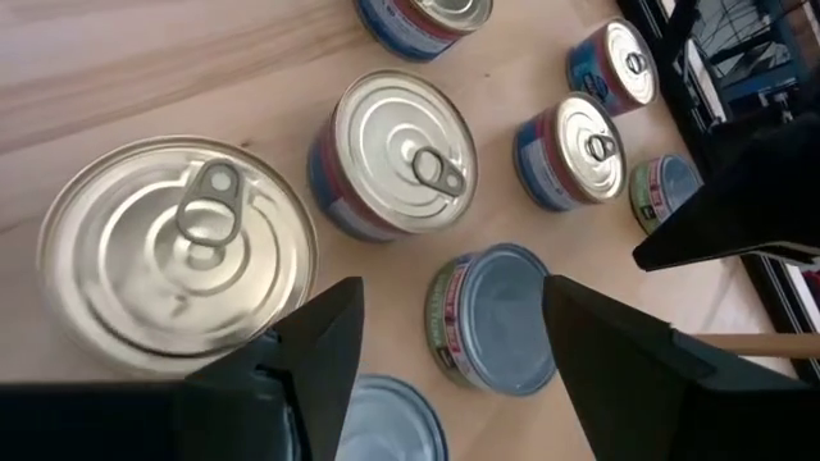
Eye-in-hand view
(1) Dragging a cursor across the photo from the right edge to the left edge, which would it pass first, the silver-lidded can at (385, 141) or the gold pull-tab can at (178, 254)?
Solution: The silver-lidded can.
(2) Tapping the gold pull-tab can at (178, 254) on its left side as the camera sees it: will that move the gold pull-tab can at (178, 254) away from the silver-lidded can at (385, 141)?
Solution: No.
